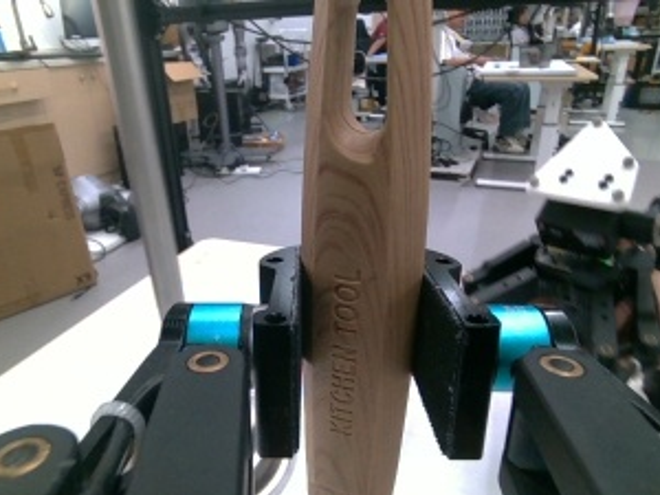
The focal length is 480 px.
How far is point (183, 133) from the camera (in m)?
3.498
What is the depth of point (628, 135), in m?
4.180
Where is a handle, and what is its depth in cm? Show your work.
Location: (364, 212)
Edge pixels: (301, 259), (422, 264)
Size in pixels = √((422 - 301)² + (264 - 259)²) = 121 px
Physical size ≈ 2.3 cm
Distance from the camera = focal length × physical size / size in pixels = 480 × 2.3 / 121 = 9.1 cm
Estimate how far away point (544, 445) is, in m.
0.062
